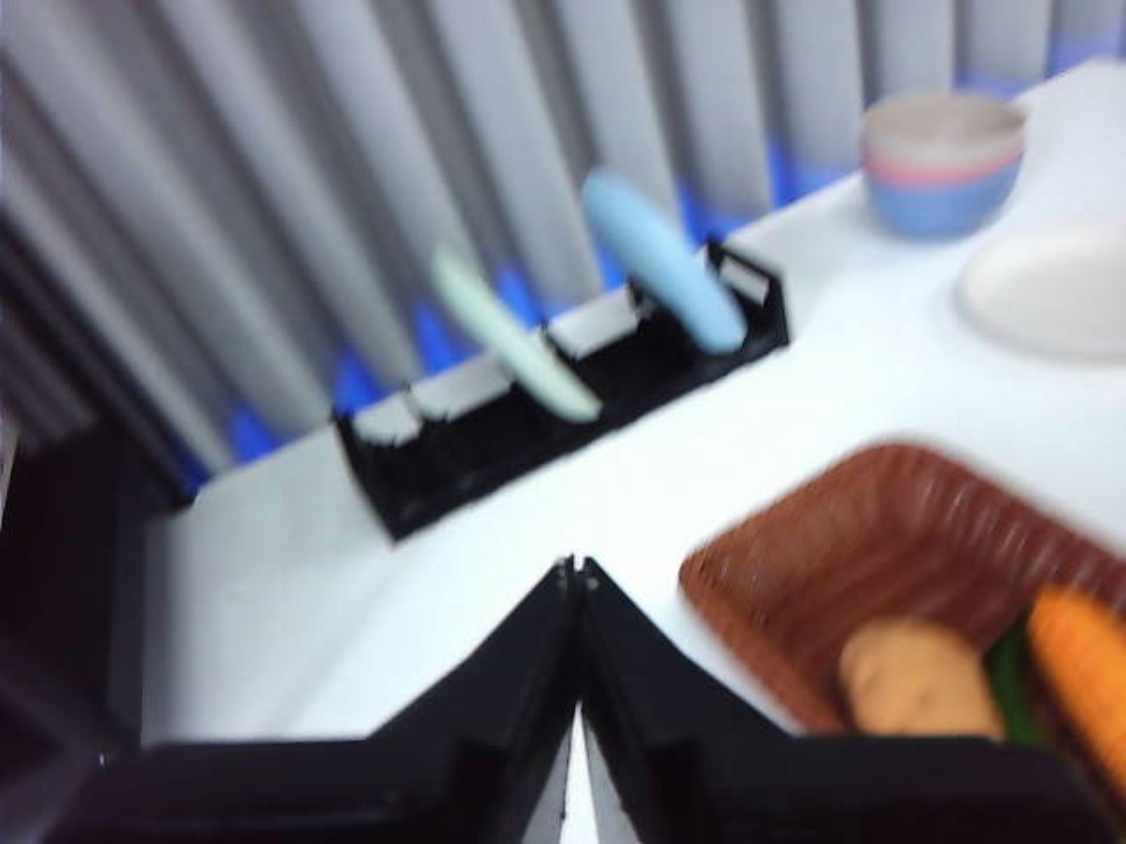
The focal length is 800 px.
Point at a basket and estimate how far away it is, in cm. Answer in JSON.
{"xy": [827, 563], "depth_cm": 52.3}
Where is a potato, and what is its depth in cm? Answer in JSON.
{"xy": [915, 679], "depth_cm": 39.0}
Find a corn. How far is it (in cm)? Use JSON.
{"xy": [1089, 669], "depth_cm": 38.6}
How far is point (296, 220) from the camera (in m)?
0.753
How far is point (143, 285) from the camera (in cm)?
73.3
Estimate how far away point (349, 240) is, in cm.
77.1
